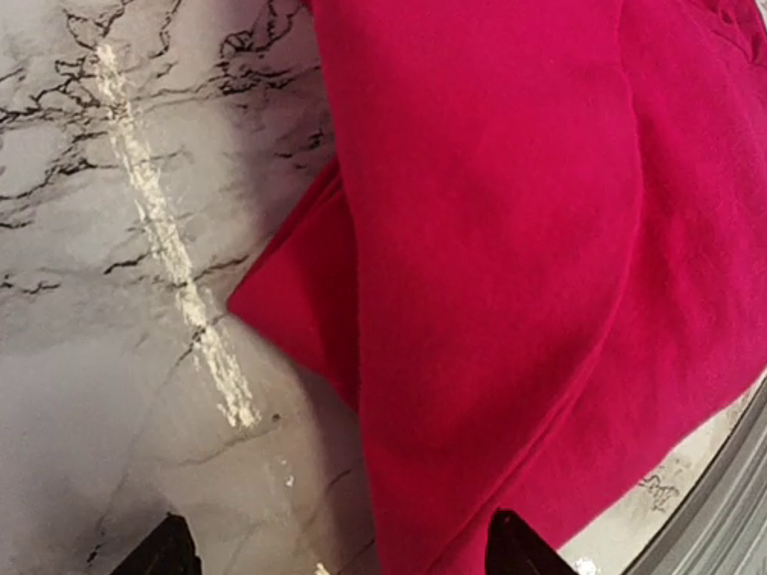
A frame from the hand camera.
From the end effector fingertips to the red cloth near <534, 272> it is 0.064 m.
